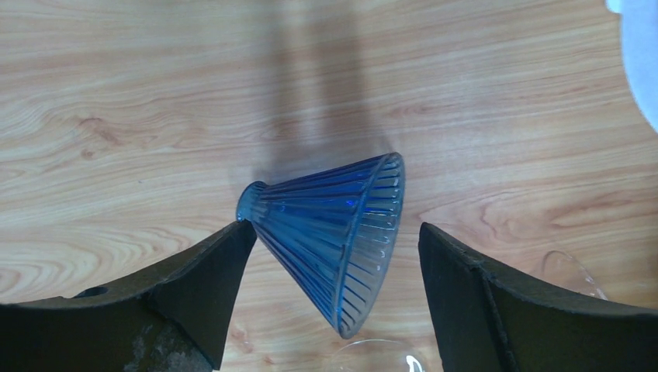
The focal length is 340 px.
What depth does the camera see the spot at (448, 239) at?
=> ~12.0 cm.
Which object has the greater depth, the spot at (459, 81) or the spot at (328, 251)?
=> The spot at (459, 81).
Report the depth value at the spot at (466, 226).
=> ~21.6 cm.
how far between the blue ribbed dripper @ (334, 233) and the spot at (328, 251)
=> ~0.7 cm.
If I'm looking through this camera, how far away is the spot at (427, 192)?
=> ~20.7 cm.
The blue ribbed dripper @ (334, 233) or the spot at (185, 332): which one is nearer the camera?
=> The spot at (185, 332).
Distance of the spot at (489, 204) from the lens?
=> ~20.9 cm.
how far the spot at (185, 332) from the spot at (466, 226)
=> ~18.0 cm.
